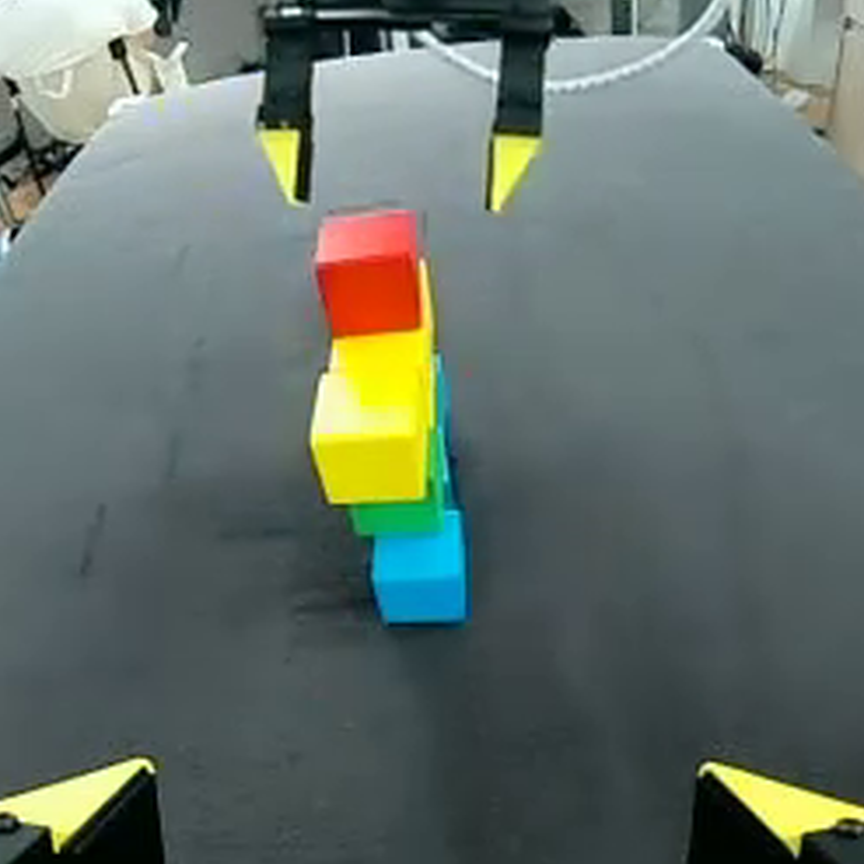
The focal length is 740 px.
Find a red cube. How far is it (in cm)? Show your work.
Pixel: (369, 253)
Endpoints: (320, 276), (417, 271)
Span in pixels = sqrt((417 - 320)^2 + (276 - 271)^2) = 97 px
Real span ≈ 3.0 cm
Distance from the camera = focal length * real span / span in pixels = 740 * 3.0 / 97 = 22.9 cm
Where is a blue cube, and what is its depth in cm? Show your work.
Pixel: (414, 568)
Endpoints: (372, 566), (463, 566)
Span in pixels = 463 - 372 = 91 px
Real span ≈ 3.1 cm
Distance from the camera = focal length * real span / span in pixels = 740 * 3.1 / 91 = 25.2 cm
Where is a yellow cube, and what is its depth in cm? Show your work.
Pixel: (369, 438)
Endpoints: (311, 435), (429, 444)
Span in pixels = sqrt((429 - 311)^2 + (444 - 435)^2) = 118 px
Real span ≈ 3.4 cm
Distance from the camera = focal length * real span / span in pixels = 740 * 3.4 / 118 = 21.3 cm
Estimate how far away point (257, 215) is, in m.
0.482
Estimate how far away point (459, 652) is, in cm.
26.1
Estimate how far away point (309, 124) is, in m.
0.304
